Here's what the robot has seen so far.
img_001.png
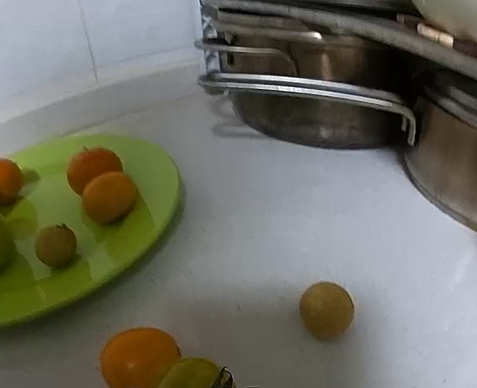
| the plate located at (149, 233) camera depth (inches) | 8.8 |
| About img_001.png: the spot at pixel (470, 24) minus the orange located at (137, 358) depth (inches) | 1.1 |
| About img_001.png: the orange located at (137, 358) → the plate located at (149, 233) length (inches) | 3.6 |
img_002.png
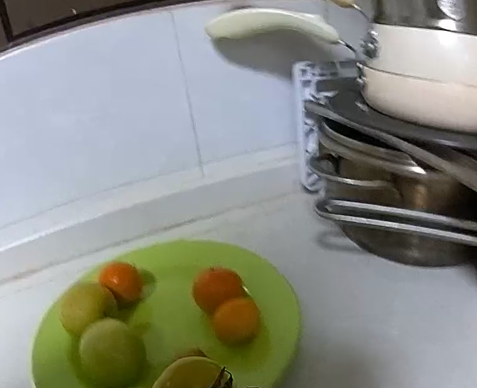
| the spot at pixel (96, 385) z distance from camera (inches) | 9.8 |
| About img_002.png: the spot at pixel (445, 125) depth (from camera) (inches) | 11.6 |
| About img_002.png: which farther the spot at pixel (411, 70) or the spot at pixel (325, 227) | spot at pixel (325, 227) |
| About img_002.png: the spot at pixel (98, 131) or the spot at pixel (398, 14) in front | spot at pixel (398, 14) |
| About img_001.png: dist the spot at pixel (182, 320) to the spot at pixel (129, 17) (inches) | 14.0 |
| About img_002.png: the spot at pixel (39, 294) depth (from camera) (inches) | 14.7 |
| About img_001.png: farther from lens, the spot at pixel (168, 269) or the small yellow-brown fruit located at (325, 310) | spot at pixel (168, 269) |
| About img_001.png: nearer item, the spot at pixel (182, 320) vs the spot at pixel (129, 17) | spot at pixel (182, 320) |
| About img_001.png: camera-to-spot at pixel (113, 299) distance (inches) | 8.1 |
